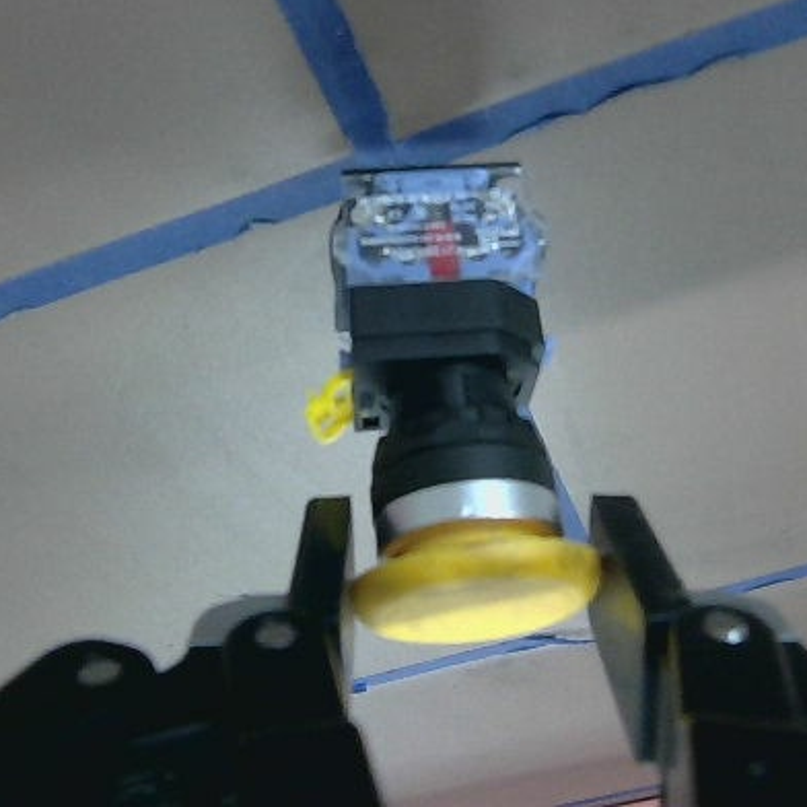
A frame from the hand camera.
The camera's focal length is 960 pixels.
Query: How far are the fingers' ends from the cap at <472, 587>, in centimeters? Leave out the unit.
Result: 3.1
